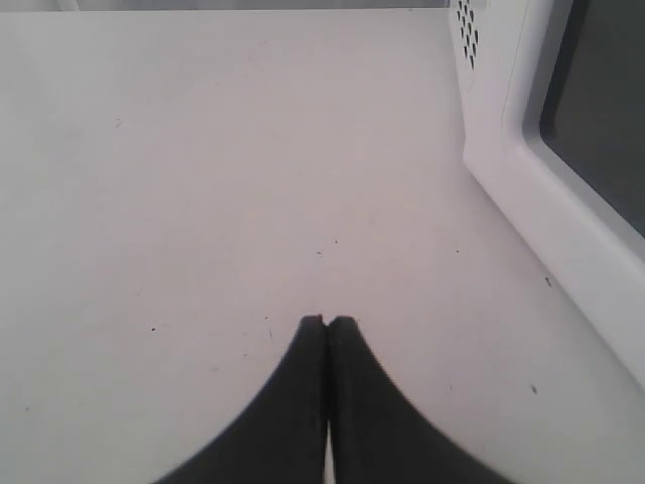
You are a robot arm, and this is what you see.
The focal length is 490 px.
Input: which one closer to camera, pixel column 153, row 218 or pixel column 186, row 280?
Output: Pixel column 186, row 280.
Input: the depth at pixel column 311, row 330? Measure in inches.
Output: Approximately 4.3 in.
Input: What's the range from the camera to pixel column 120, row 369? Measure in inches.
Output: Approximately 10.1 in.
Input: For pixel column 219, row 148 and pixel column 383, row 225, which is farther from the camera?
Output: Pixel column 219, row 148.
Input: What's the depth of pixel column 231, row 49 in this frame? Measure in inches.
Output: Approximately 22.7 in.
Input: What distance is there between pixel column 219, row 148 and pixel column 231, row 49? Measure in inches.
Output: Approximately 8.3 in.
